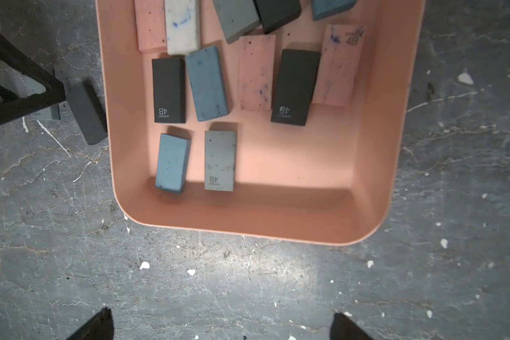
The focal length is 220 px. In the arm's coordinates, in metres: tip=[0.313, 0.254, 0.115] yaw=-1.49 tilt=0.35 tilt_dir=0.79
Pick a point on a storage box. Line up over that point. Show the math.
Storage box: at (315, 174)
Where the gripper would land: (254, 232)
Error right in the image ≈ 0.047 m
Error up in the image ≈ 0.050 m
Image right, in the arm's axes = (cos(yaw), sin(yaw)) = (cos(-1.49), sin(-1.49)) = (0.081, -0.997)
Image up, in the arm's axes = (-sin(yaw), cos(yaw)) = (0.997, 0.081)
Move = error right × image right + error up × image up = 0.047 × (0.081, -0.997) + 0.050 × (0.997, 0.081) = (0.054, -0.043) m
Goal = tip + move = (0.313, 0.254) + (0.054, -0.043) = (0.367, 0.211) m
Length of the move = √(0.054² + (-0.043)²) = 0.069 m
Lined up already (within 0.02 m)? 0.069 ≥ 0.02, so no
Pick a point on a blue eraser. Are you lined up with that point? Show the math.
Blue eraser: at (204, 68)
Where the gripper would land: (254, 232)
Error right in the image ≈ -0.040 m
Error up in the image ≈ 0.123 m
Image right, in the arm's axes = (cos(yaw), sin(yaw)) = (cos(-1.49), sin(-1.49)) = (0.081, -0.997)
Image up, in the arm's axes = (-sin(yaw), cos(yaw)) = (0.997, 0.081)
Move = error right × image right + error up × image up = -0.040 × (0.081, -0.997) + 0.123 × (0.997, 0.081) = (0.119, 0.050) m
Goal = tip + move = (0.313, 0.254) + (0.119, 0.050) = (0.432, 0.304) m
Length of the move = √(0.119² + 0.050²) = 0.129 m
Lined up (within 0.02 m)? 0.129 ≥ 0.02, so no
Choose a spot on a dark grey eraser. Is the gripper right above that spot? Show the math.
Dark grey eraser: at (219, 140)
Where the gripper would land: (254, 232)
Error right in the image ≈ -0.029 m
Error up in the image ≈ 0.075 m
Image right, in the arm's axes = (cos(yaw), sin(yaw)) = (cos(-1.49), sin(-1.49)) = (0.081, -0.997)
Image up, in the arm's axes = (-sin(yaw), cos(yaw)) = (0.997, 0.081)
Move = error right × image right + error up × image up = -0.029 × (0.081, -0.997) + 0.075 × (0.997, 0.081) = (0.072, 0.035) m
Goal = tip + move = (0.313, 0.254) + (0.072, 0.035) = (0.385, 0.289) m
Length of the move = √(0.072² + 0.035²) = 0.080 m
Lined up (within 0.02 m)? 0.080 ≥ 0.02, so no
